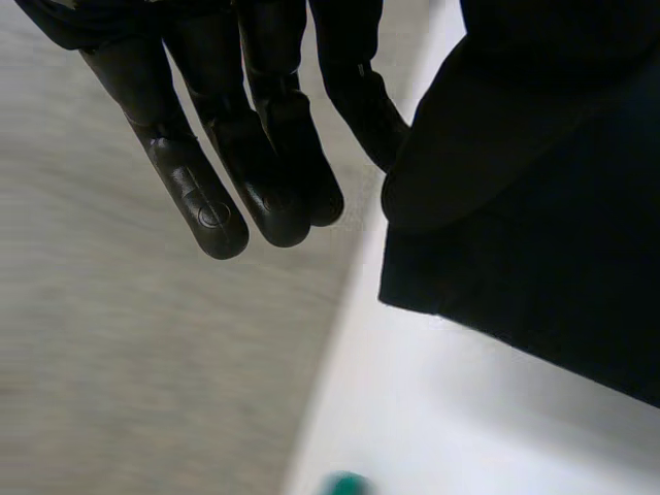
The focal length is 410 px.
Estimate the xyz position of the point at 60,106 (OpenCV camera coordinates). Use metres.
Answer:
(-0.385, -0.205, 0.570)

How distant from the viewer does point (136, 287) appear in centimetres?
57.0

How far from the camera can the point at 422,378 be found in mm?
384

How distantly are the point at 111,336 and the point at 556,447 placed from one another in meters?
0.53

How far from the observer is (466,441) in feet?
0.99

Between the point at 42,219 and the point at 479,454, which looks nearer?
the point at 479,454

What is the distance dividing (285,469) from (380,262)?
1.121 ft

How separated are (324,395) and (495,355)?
1.128ft

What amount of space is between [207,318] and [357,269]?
249mm

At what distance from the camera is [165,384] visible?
1.853ft

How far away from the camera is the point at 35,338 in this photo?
0.52 metres

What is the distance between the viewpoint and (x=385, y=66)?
2.547 ft

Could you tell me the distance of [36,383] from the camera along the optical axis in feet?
1.68

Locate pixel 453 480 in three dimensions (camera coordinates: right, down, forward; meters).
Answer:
(0.091, 0.171, 0.299)

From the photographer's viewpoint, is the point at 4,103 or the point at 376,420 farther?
the point at 4,103

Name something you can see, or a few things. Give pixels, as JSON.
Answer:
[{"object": "garment", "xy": [536, 238]}]

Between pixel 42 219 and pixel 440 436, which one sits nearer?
pixel 440 436

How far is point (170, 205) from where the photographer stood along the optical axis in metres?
0.60
